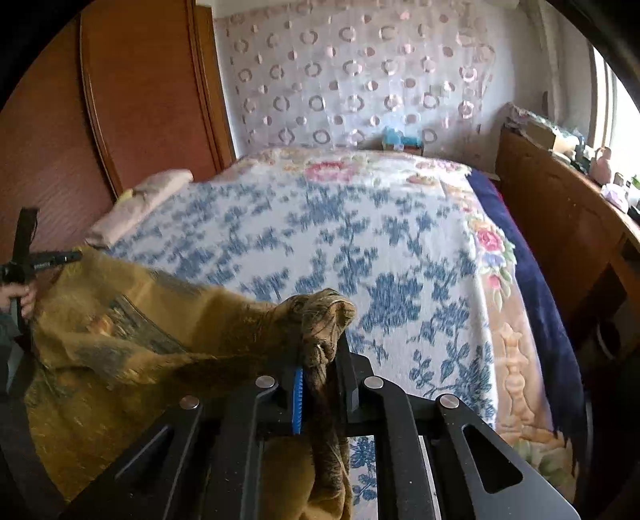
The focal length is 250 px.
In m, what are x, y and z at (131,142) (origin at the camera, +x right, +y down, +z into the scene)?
(-0.762, -0.535, 0.685)

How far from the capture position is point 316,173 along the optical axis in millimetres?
1110

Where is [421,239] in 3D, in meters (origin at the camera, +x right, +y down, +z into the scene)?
(0.128, -0.043, 0.286)

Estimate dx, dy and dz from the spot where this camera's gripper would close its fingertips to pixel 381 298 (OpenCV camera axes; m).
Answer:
(0.058, -0.013, 0.096)

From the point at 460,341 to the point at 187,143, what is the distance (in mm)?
1348

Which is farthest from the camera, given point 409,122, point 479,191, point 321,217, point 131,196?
point 409,122

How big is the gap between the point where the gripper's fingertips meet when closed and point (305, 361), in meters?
0.041

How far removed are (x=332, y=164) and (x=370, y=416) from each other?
50.56 inches

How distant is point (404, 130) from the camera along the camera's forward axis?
170.0 centimetres

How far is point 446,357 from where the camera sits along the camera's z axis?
17.1 centimetres

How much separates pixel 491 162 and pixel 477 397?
228.4 centimetres

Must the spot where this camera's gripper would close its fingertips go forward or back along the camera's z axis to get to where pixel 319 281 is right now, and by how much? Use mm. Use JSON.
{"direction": "forward", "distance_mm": 118}

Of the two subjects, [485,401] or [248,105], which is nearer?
[485,401]

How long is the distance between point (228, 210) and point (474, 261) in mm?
362

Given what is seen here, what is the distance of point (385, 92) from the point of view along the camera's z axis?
1.516 meters

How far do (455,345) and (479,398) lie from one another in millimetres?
52

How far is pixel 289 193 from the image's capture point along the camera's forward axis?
396mm

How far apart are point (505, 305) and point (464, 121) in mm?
1787

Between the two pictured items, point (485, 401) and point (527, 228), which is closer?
point (485, 401)

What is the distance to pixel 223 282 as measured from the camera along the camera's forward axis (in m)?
0.253

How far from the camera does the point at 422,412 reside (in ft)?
0.219

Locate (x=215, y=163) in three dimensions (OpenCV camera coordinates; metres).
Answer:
(-0.596, -0.642, 1.251)

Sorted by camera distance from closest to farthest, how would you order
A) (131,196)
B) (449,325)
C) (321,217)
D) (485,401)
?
(485,401)
(449,325)
(321,217)
(131,196)

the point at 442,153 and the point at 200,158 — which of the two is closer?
the point at 200,158

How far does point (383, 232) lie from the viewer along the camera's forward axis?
301mm

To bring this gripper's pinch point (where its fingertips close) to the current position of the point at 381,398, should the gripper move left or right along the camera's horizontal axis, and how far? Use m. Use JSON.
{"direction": "right", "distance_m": 0.019}

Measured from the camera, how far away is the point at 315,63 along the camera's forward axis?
1441 mm
